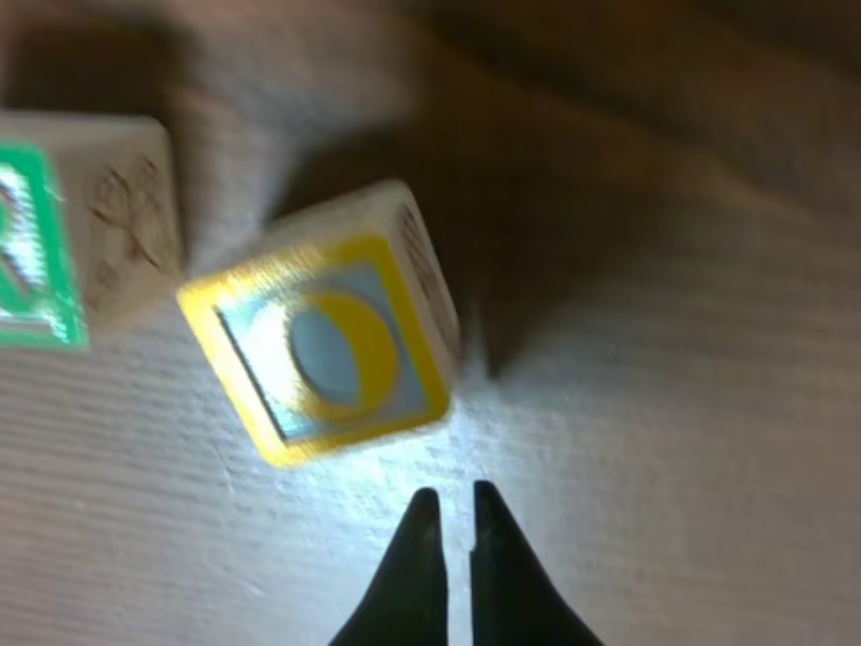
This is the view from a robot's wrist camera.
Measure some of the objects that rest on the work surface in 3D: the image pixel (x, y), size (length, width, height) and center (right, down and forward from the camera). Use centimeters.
yellow letter block: [339, 329], [3.1, 3.1, 3.1], [-1.3, -0.2, 9.1] cm

